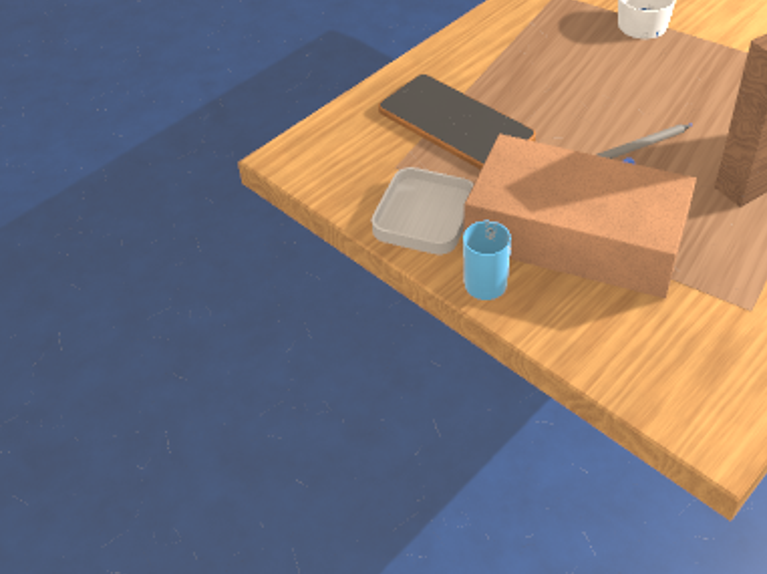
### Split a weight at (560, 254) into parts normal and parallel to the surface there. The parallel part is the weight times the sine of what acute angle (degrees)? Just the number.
90

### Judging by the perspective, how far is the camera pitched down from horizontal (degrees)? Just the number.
49

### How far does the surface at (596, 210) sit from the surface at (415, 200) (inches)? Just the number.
6

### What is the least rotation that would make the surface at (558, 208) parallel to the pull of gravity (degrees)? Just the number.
90

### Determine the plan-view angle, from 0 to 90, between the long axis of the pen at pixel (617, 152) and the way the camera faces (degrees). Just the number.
69

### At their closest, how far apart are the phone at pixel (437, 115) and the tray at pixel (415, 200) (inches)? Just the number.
1

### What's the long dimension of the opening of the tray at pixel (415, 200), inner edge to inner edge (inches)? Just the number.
3

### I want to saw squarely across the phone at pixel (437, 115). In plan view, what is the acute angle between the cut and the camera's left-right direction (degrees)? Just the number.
44

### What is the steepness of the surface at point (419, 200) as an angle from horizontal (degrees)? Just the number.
0

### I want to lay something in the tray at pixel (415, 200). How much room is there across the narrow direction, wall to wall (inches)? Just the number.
3

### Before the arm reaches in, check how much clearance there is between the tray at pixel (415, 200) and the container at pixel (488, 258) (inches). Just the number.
1

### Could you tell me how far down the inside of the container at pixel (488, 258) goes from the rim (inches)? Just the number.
2

